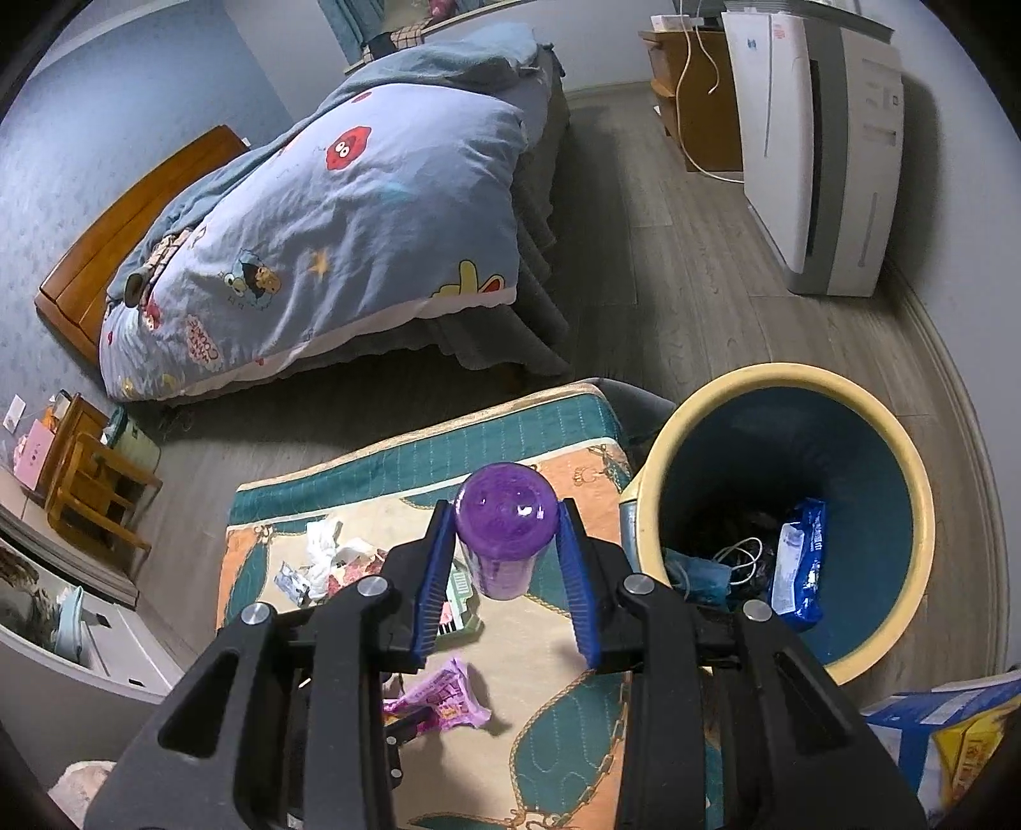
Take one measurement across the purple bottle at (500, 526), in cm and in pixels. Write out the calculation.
Actual span ≈ 3.0 cm
Opposite edges: (454, 503), (543, 549)
Span in pixels = √((543 − 454)² + (549 − 503)²) = 100 px
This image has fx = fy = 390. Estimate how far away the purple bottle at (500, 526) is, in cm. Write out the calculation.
Distance from the camera = focal length × actual span / span in pixels = 390 × 3.0 / 100 = 11.7 cm
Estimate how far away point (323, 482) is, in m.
0.412
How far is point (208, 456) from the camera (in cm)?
100.4
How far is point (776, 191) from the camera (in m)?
0.554
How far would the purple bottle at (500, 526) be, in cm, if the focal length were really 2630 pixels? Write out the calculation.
Distance from the camera = focal length × actual span / span in pixels = 2630 × 3.0 / 100 = 78.9 cm
